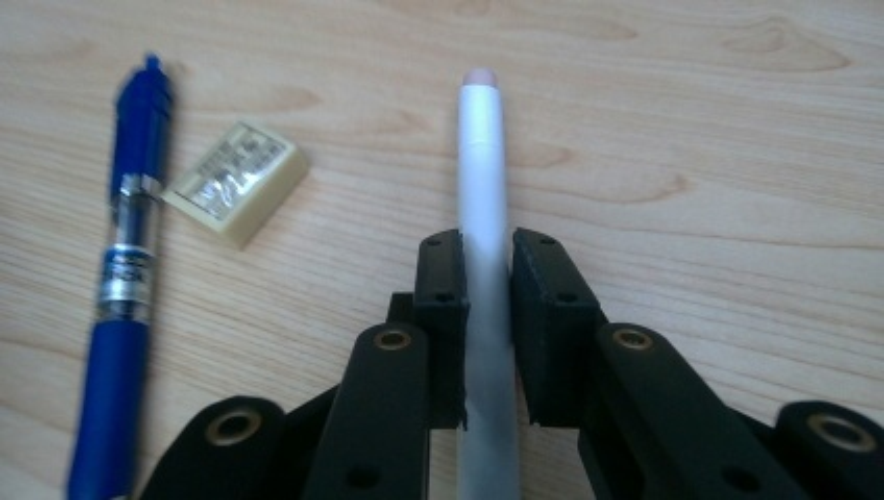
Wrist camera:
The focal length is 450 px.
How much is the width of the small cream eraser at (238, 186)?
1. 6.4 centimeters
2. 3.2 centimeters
2. 3.2 centimeters
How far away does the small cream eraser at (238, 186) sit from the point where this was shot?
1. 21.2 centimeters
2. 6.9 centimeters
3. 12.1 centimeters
3. 12.1 centimeters
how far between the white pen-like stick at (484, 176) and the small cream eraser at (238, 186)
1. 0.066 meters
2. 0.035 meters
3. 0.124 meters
1. 0.066 meters
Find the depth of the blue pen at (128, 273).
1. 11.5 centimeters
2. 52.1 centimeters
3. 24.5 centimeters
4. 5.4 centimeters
1. 11.5 centimeters
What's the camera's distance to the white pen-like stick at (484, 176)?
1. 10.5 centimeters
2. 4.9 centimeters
1. 10.5 centimeters
